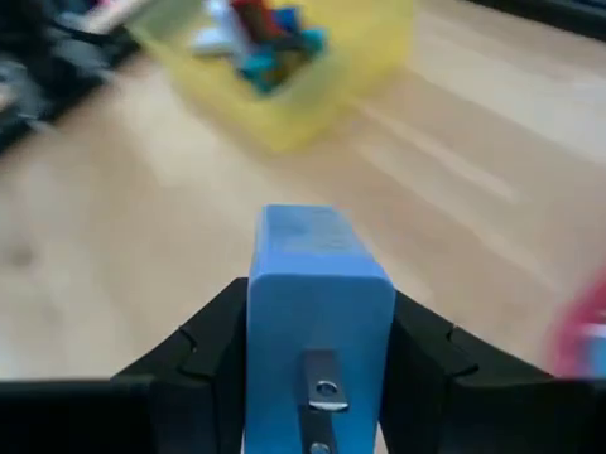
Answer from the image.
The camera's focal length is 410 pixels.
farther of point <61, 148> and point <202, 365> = Point <61, 148>
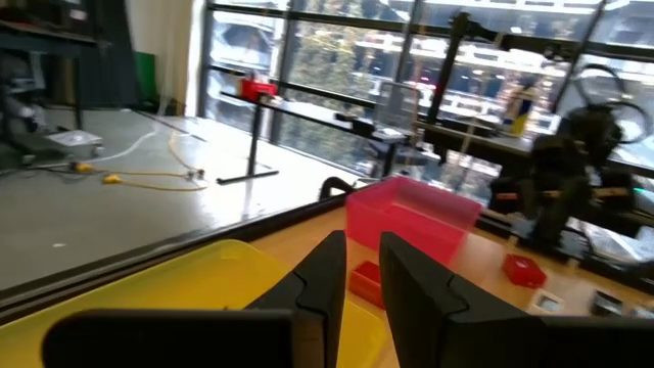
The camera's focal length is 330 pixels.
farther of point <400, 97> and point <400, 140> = Point <400, 97>
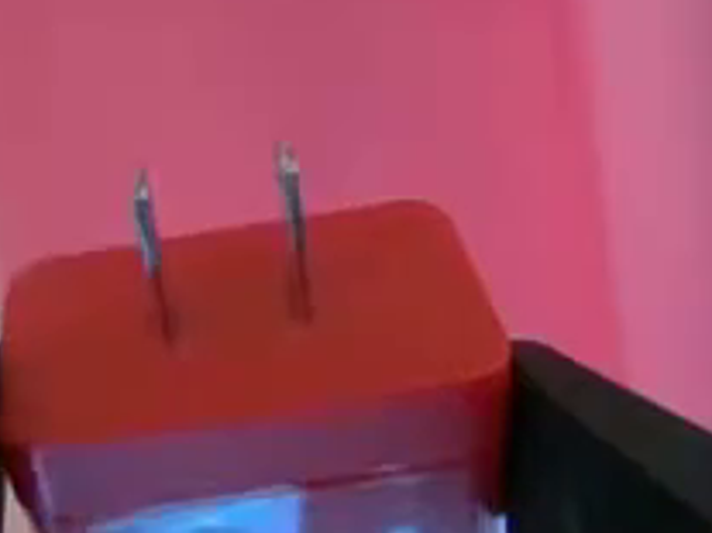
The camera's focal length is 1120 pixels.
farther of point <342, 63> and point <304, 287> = Point <342, 63>
